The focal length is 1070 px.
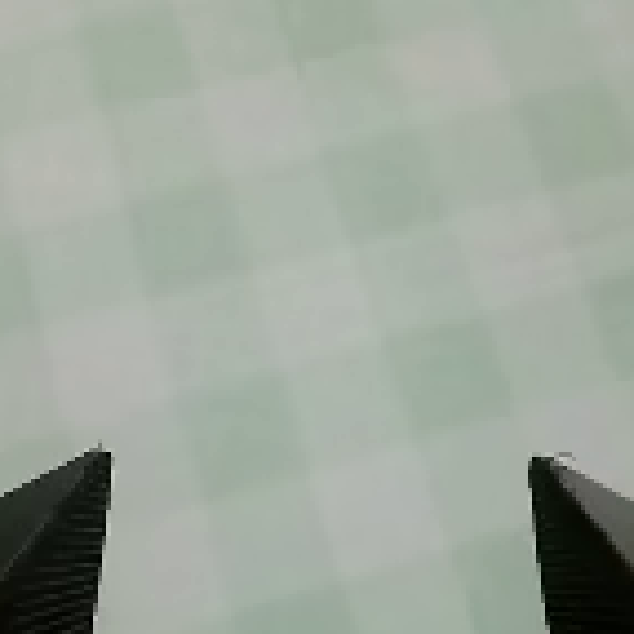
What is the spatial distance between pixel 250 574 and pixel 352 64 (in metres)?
0.194

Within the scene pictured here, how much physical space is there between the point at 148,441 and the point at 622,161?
0.203m

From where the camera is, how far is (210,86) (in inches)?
15.98

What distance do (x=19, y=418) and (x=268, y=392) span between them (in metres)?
0.086

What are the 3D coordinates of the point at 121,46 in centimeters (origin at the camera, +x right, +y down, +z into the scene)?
(-7.5, -10.4, 41.0)

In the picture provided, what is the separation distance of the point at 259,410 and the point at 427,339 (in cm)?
6.5

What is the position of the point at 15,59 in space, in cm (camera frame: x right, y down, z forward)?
(-11.5, -9.8, 40.8)

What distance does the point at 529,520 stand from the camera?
0.363m

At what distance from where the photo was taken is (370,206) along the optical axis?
0.394 metres

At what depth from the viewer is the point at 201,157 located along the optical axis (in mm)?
398

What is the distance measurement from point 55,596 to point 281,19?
0.344m

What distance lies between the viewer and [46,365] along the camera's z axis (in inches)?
14.77

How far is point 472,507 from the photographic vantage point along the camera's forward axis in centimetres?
36.4

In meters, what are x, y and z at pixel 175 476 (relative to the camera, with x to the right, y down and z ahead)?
(-0.049, 0.055, 0.365)

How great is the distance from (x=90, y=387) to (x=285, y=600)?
100 millimetres

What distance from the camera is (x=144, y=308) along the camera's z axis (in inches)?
15.03

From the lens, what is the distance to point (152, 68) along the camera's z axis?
0.407m

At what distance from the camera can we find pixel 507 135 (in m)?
0.402
